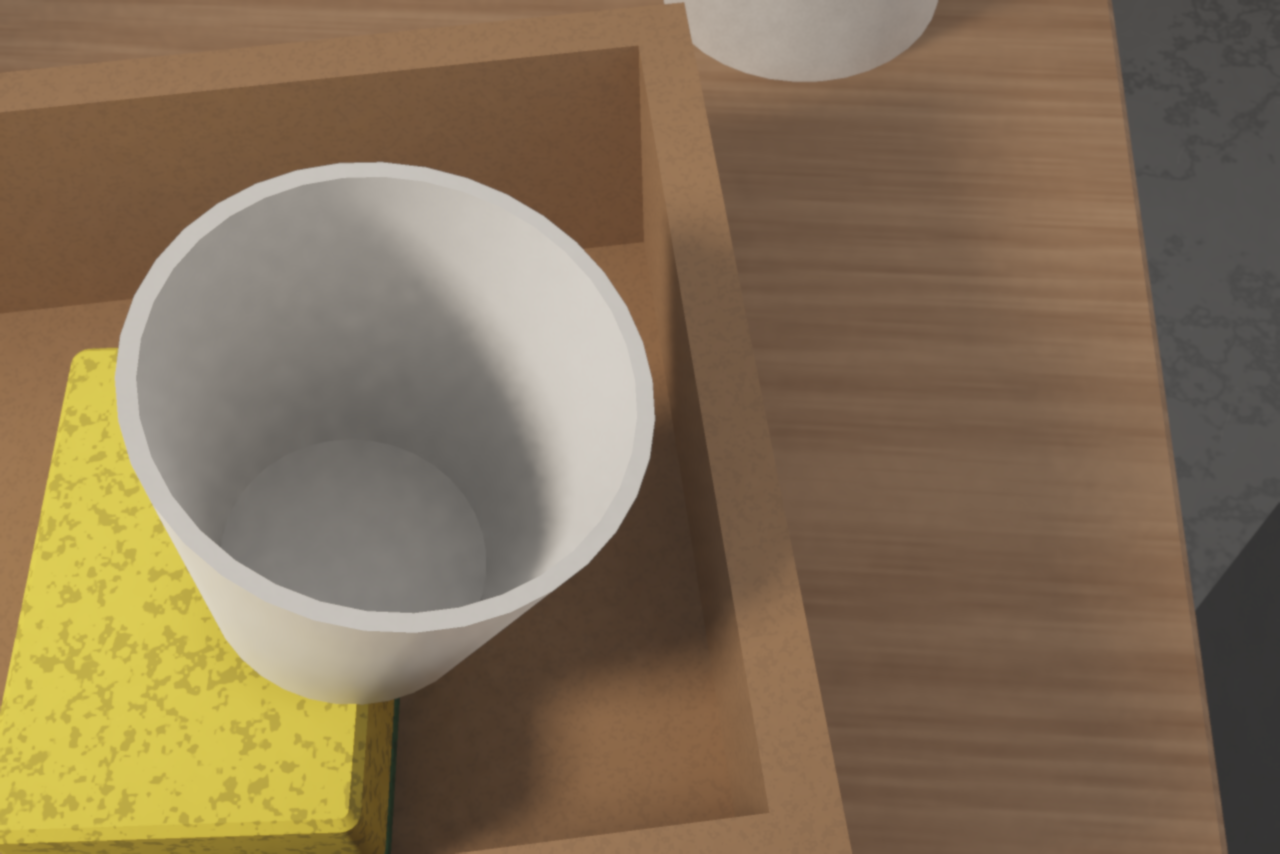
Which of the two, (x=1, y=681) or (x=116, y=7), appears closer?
(x=1, y=681)

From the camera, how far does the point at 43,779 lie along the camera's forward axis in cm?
28.0

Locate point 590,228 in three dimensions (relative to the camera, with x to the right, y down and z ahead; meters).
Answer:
(-0.013, -0.052, 0.382)

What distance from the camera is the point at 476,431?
29.6cm

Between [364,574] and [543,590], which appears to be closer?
[543,590]

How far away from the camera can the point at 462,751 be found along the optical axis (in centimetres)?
32.0

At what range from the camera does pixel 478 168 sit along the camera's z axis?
1.171 ft

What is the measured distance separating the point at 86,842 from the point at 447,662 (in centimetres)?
8.3

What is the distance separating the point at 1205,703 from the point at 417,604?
0.177 meters

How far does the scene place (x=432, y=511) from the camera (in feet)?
1.004

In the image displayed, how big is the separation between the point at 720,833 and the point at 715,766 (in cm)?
8.0

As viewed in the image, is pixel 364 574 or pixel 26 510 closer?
pixel 364 574

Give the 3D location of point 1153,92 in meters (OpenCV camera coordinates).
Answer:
(0.558, -0.363, 1.576)

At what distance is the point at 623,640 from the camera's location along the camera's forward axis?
0.332 meters

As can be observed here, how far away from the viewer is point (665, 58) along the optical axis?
326 millimetres

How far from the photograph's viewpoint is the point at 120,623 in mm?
296

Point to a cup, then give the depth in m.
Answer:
(380, 419), 0.304 m

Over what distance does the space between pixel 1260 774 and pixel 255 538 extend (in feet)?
2.500
